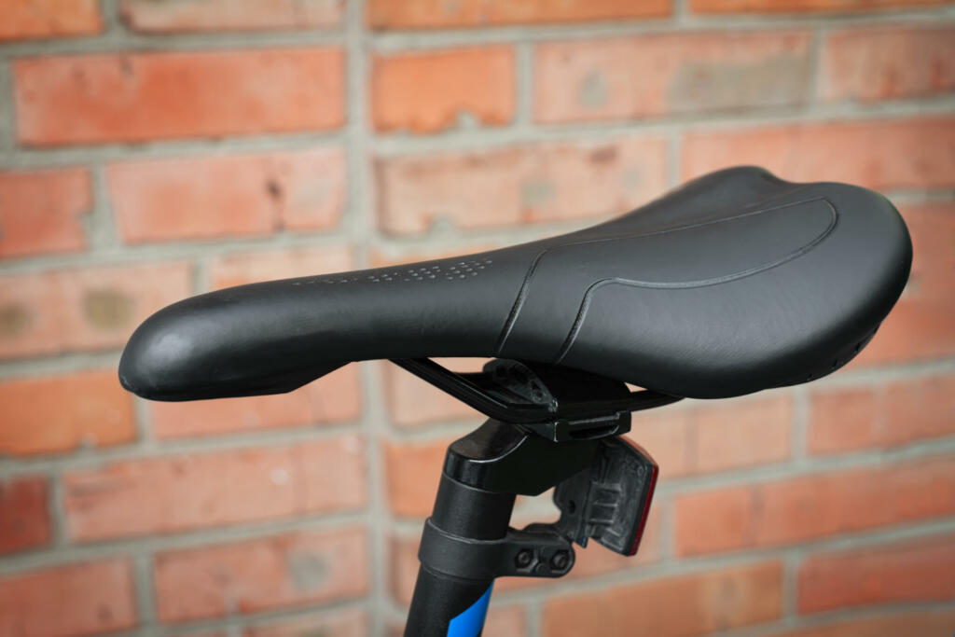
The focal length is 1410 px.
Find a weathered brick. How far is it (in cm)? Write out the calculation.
Pixel: (176, 94)
Opposite edges: (16, 101), (343, 86)
Size in pixels = sqrt((343 - 16)^2 + (101 - 86)^2) = 327 px
True size: about 24.5 cm
Depth = focal length * true size / size in pixels = 1410 * 24.5 / 327 = 105.6 cm
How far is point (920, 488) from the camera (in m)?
1.352
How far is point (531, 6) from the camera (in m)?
1.099
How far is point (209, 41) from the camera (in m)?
1.057
